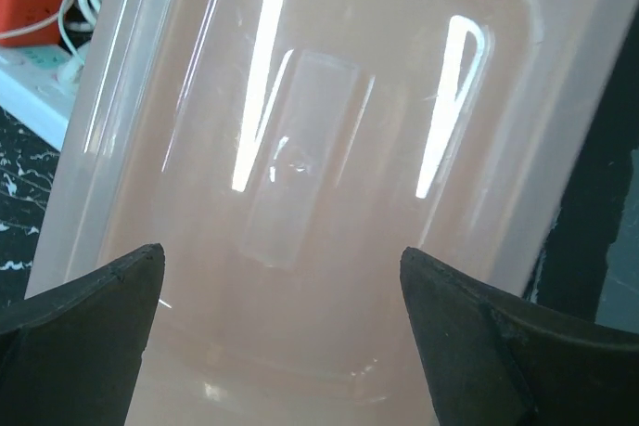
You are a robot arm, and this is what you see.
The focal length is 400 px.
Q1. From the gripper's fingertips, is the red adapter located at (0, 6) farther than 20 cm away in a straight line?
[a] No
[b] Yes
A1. b

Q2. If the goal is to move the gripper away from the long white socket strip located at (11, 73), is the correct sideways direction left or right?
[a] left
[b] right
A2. b

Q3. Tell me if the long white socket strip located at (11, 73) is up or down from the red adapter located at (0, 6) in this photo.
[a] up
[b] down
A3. b

